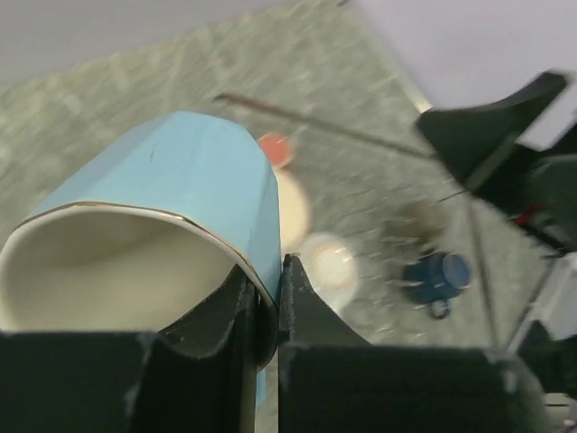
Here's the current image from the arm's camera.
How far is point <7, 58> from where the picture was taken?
Roughly 45.9 cm
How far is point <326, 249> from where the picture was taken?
Roughly 45.6 cm
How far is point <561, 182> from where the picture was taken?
Roughly 17.1 cm
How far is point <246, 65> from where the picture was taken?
Roughly 65.9 cm
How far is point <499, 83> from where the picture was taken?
Roughly 75.6 cm
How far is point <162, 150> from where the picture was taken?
Roughly 12.8 cm
